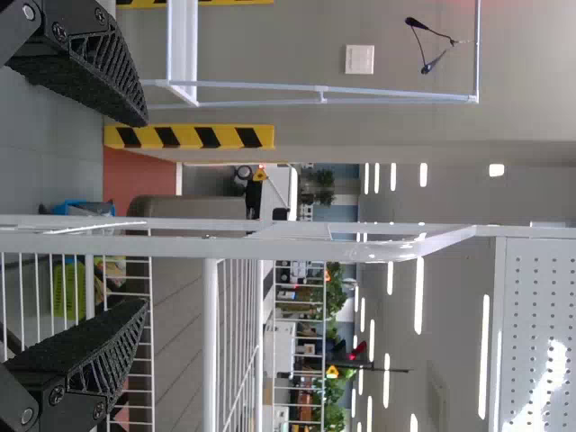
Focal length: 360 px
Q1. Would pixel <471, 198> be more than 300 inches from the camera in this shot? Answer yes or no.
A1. No

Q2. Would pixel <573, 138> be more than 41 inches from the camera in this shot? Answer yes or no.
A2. Yes

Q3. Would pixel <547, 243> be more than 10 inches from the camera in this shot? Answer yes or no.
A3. Yes

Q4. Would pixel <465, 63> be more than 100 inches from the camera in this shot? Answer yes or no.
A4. No

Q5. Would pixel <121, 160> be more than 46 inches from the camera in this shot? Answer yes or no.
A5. Yes

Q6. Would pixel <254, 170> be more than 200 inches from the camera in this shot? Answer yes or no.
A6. No

